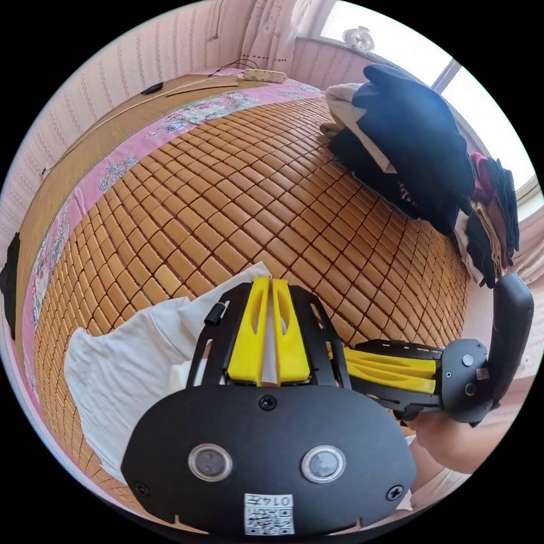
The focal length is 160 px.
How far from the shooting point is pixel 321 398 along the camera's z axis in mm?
46
